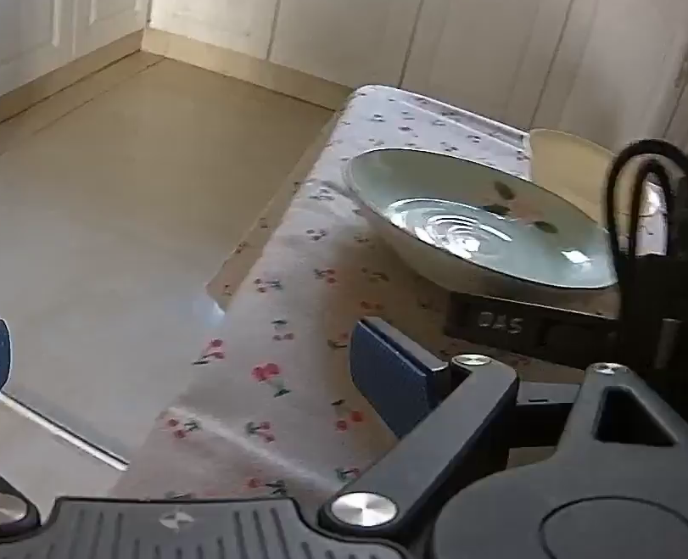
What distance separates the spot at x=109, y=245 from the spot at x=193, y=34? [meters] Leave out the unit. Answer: 1.0
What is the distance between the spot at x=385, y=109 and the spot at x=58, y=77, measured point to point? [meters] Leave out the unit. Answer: 1.1
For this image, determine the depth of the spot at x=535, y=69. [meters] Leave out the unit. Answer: 1.5
